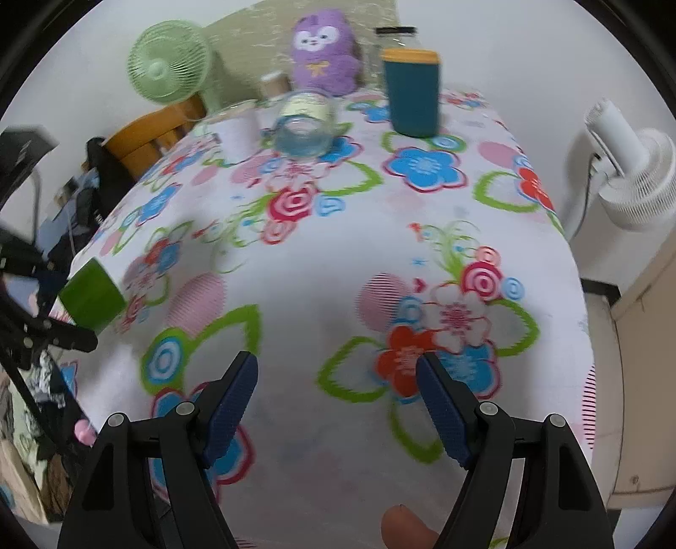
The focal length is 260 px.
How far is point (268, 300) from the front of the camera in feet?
0.544

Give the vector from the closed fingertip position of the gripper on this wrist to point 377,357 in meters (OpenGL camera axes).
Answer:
(0.020, 0.000, -0.002)

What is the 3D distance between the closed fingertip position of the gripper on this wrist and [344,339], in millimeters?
15

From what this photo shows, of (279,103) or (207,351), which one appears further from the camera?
(279,103)

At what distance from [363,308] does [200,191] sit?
0.884ft

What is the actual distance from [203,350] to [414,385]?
0.435 ft

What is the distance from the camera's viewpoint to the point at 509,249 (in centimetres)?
15.1

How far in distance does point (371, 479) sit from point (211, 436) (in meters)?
0.078

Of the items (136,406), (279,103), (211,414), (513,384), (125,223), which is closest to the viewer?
(211,414)

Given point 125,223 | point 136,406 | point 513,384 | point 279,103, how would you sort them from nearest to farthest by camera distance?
point 513,384 < point 136,406 < point 125,223 < point 279,103

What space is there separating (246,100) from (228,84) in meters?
0.076

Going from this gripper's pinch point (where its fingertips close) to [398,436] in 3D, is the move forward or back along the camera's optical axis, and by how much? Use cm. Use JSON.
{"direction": "back", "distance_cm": 2.2}

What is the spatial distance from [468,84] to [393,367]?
0.613 meters

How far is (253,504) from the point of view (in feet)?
0.314

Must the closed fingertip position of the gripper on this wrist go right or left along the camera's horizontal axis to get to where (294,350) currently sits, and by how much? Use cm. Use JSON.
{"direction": "left", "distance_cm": 2.5}

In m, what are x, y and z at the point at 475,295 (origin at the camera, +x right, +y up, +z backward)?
(0.082, -0.005, -0.138)

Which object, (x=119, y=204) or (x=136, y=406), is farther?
(x=119, y=204)

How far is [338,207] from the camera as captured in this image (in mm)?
203

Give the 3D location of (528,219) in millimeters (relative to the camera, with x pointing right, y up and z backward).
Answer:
(154, 55, -162)

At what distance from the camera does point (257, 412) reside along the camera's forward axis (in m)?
0.126

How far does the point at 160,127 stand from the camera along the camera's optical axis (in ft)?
1.911

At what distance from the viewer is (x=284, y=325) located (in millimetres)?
153

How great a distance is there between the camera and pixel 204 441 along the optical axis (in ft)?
0.200

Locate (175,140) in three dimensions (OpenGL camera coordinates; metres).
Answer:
(-0.532, 0.486, -0.634)

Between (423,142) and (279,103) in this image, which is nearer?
(423,142)

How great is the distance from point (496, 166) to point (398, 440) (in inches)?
10.11

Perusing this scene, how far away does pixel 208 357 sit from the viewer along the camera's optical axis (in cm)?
15.1
